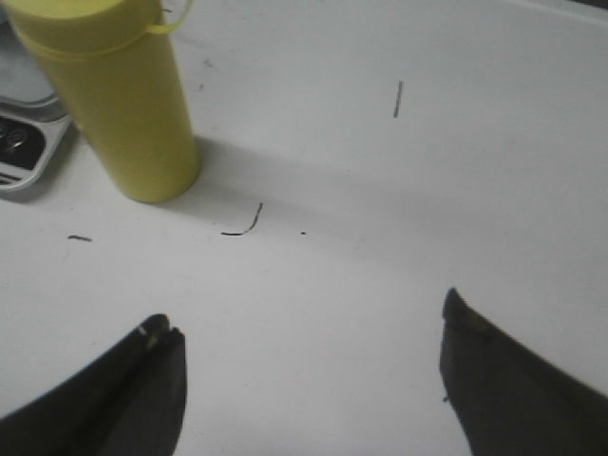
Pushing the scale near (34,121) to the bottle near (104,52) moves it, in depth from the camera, closer
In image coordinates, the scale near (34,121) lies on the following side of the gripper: left.
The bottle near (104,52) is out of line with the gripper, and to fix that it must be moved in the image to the right.
